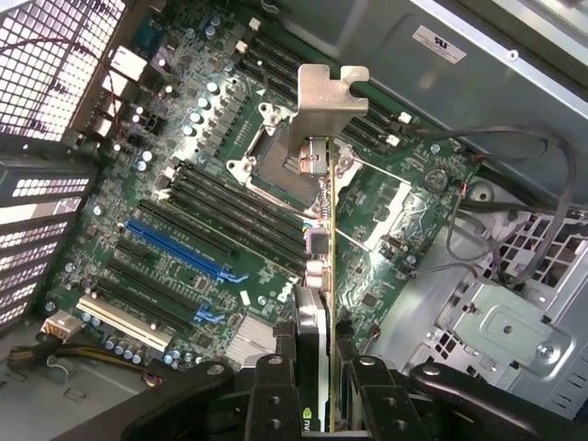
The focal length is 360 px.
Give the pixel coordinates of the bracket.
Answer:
(317,101)

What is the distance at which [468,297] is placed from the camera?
260mm

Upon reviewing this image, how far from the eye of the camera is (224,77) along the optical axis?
0.303m

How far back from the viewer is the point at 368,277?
33.2 cm

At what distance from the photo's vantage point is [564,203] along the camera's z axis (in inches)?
9.40

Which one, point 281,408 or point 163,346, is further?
point 163,346

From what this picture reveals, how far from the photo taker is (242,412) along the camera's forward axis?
0.098m

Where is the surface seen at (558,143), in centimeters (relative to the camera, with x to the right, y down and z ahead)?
(16.4, -5.0, 22.1)

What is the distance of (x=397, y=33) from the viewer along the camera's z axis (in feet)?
0.713

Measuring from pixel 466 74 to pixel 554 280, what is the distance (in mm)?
169

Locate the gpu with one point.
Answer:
[322, 210]

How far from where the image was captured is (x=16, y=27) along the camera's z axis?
185mm

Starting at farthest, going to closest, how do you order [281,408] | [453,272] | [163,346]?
[453,272] > [163,346] > [281,408]

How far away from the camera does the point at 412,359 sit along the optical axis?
0.361m

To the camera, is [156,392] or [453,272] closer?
[156,392]

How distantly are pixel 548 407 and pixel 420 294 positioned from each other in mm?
128

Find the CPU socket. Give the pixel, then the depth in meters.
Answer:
(277, 156), 0.312 meters

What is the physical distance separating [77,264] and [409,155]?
12.25 inches

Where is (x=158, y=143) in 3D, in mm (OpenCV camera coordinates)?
(-115, -70, 309)

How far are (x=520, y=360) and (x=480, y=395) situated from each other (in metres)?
0.217
